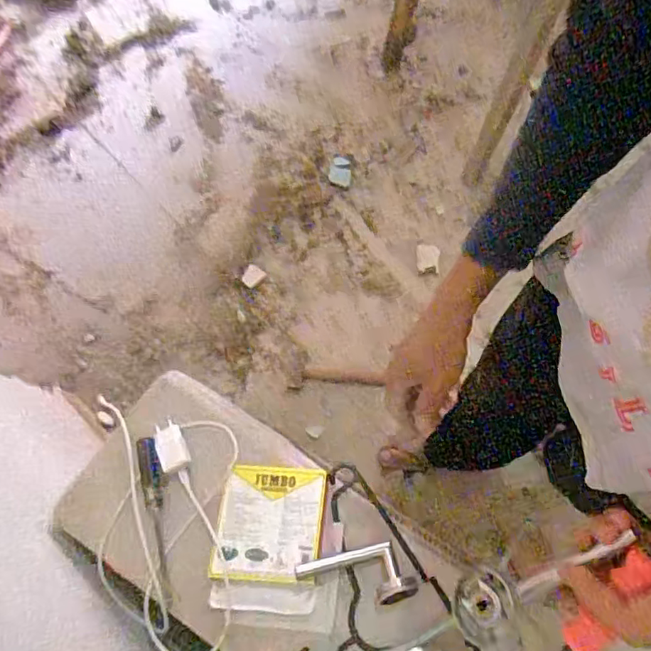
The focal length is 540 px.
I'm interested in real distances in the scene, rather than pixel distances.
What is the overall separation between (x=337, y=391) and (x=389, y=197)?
0.526m

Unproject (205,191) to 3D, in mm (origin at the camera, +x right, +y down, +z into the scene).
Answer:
(-314, -369, 1528)

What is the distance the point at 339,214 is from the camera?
1428 mm

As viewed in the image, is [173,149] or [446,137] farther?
[173,149]

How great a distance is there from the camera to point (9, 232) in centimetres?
156.7

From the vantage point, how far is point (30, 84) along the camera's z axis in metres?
1.722

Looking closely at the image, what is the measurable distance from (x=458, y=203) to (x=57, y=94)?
125.9 centimetres

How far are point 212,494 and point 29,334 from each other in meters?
0.909

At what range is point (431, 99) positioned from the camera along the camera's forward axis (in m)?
1.391

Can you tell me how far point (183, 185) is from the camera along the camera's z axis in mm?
1550

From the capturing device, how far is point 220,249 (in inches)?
55.83

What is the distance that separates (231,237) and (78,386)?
492mm

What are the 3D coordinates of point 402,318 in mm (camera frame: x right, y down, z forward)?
(191, -19, 1293)

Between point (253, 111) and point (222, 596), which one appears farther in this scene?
point (253, 111)

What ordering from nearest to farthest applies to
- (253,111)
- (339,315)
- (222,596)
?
(222,596)
(339,315)
(253,111)

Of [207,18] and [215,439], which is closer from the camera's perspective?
[215,439]

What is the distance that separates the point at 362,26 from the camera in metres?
1.483

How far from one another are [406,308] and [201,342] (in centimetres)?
49.9

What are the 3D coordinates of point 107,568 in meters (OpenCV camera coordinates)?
(-0.270, 0.308, 0.779)

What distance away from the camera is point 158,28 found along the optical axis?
1.652 meters

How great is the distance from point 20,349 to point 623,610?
1.417 m

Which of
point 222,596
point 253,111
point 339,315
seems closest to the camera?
point 222,596

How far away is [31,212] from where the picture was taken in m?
1.576
